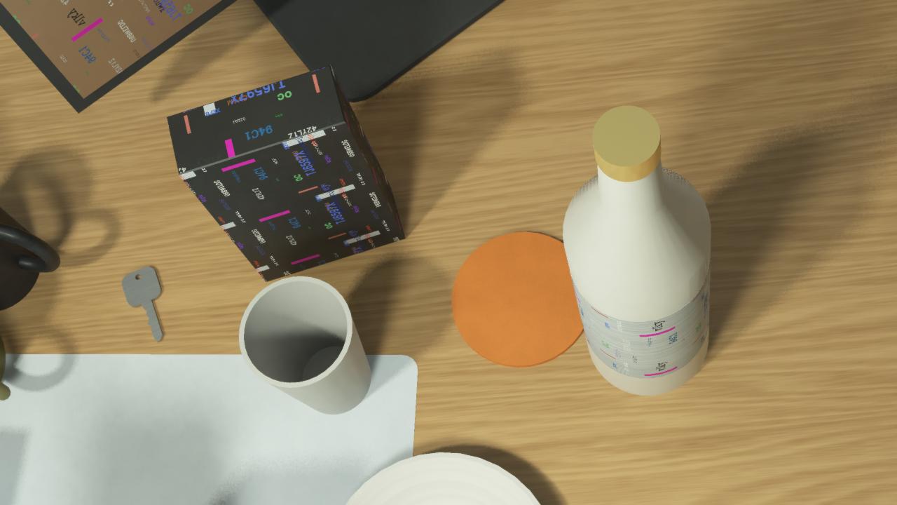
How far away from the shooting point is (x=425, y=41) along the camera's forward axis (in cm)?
102.1

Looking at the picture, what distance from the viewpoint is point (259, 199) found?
0.873 m

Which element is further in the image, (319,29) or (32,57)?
(319,29)

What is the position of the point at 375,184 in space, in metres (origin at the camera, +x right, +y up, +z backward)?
(-0.044, 0.042, -0.895)

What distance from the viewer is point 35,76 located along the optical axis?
1.073 metres

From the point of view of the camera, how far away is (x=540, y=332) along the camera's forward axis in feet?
3.084

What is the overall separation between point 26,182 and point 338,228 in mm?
254

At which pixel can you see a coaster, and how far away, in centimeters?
[517, 300], 95.0 centimeters

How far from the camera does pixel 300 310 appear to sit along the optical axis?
2.972ft

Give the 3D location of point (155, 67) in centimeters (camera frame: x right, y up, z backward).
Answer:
(-21.1, 13.3, -106.0)

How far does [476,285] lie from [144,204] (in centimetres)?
24.5

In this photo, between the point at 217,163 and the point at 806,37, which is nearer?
the point at 217,163

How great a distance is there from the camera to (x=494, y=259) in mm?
962

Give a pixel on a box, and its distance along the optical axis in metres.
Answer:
(287, 174), 0.853 metres

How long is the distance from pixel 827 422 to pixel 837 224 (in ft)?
0.425

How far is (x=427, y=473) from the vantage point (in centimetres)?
90.4

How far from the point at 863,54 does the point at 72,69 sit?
1.691 ft

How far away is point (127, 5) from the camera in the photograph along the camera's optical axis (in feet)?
3.015

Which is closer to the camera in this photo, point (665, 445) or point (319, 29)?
point (665, 445)
